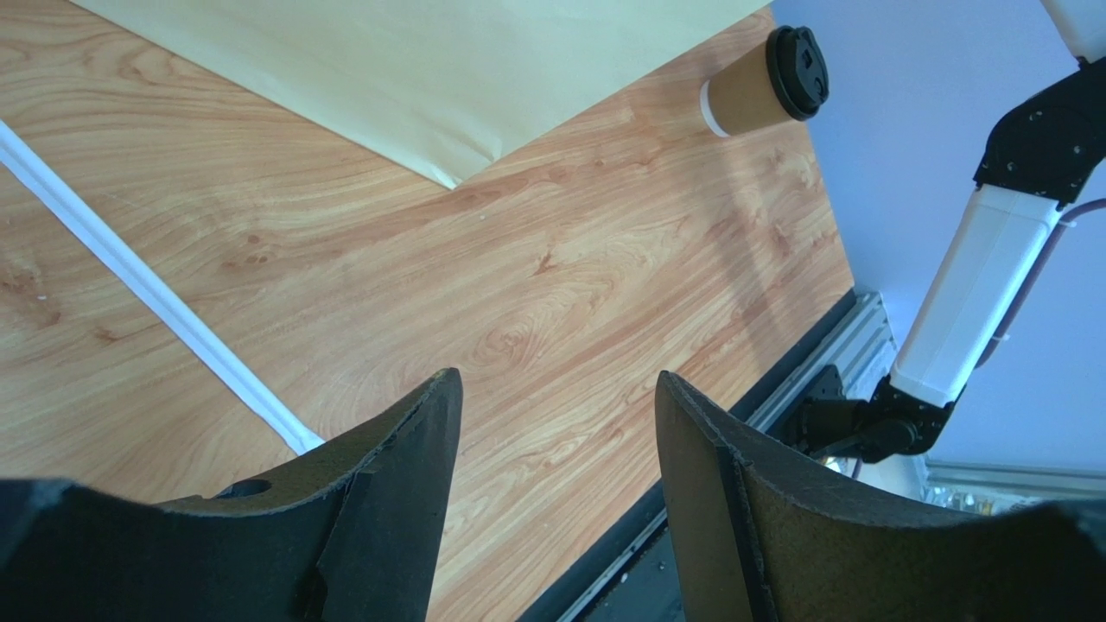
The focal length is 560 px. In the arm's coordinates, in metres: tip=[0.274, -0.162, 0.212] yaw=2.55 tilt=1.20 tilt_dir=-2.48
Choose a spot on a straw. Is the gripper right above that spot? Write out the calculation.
Straw: at (143, 288)
Going straight down, the gripper lands at: (327, 412)
Gap right in the image ~ -0.090 m
Gap up in the image ~ 0.054 m
Image right, in the arm's axes = (cos(yaw), sin(yaw)) = (cos(2.55), sin(2.55)) = (-0.830, 0.558)
Image up, in the arm's axes = (-sin(yaw), cos(yaw)) = (-0.558, -0.830)
Move = gap right * image right + gap up * image up = -0.090 * (-0.830, 0.558) + 0.054 * (-0.558, -0.830) = (0.045, -0.095) m
New position = tip + move = (0.274, -0.162) + (0.045, -0.095) = (0.319, -0.257) m
Length of the move = sqrt(0.045**2 + (-0.095)**2) = 0.105 m
Lined up (within 0.02 m)? 0.105 >= 0.02, so no
